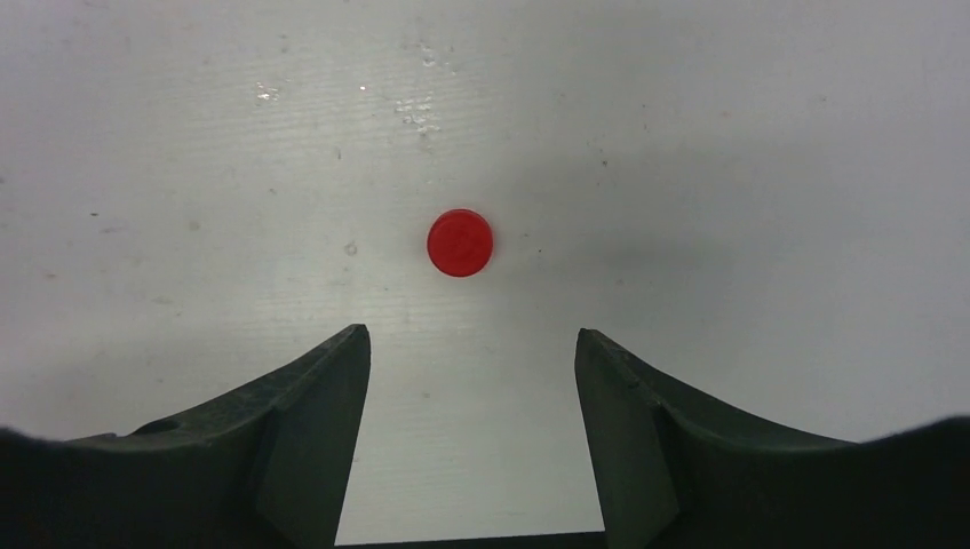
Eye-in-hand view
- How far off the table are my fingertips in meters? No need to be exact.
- The tips are 0.10 meters up.
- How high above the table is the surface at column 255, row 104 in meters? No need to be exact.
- It's 0.00 meters up.
